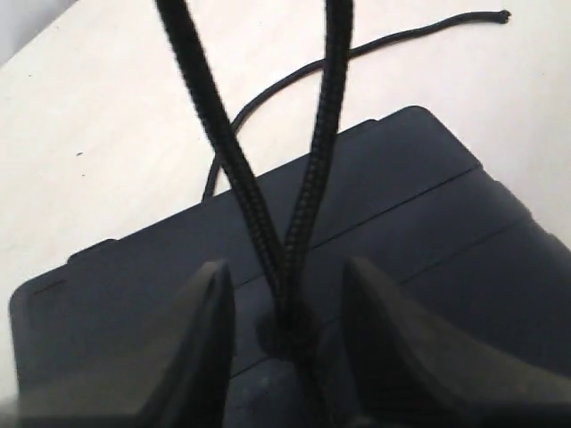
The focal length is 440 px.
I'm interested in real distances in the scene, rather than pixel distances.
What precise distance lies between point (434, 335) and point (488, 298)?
0.13 meters

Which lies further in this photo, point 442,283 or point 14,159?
point 14,159

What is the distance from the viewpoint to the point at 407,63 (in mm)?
358

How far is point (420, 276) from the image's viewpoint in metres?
0.20

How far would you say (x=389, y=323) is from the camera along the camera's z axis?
0.08 m

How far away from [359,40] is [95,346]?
309mm

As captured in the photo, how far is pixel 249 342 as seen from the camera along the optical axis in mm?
199

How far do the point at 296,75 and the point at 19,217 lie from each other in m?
0.24

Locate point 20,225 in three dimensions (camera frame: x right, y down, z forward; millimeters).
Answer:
(-193, 23, 326)

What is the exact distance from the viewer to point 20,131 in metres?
0.38

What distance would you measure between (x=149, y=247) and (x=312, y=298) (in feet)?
0.30

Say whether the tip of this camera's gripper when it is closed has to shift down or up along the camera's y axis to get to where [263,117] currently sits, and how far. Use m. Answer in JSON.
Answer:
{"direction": "up", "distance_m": 0.093}

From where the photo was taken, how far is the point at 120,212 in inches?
12.56

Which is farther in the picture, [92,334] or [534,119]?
[534,119]

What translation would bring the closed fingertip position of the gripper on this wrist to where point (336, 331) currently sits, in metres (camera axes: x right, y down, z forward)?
(0.022, 0.029, 0.077)

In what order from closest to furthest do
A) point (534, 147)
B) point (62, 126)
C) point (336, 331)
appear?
1. point (336, 331)
2. point (534, 147)
3. point (62, 126)

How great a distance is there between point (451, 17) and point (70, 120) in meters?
0.34

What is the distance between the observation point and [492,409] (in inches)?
1.96

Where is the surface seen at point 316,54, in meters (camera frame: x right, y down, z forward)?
(0.028, -0.119, 0.378)

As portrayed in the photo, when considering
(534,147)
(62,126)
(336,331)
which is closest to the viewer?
(336,331)

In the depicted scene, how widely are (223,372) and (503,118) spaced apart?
0.29 m

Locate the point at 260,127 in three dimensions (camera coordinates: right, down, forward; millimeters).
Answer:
(-19, -52, 344)

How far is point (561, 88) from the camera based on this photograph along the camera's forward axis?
325 mm

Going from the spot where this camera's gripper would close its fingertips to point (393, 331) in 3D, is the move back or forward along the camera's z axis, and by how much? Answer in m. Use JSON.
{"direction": "back", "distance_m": 0.042}

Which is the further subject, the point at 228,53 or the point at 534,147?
the point at 228,53

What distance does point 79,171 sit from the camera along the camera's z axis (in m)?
0.35

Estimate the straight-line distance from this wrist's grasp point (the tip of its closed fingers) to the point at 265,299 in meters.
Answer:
0.09
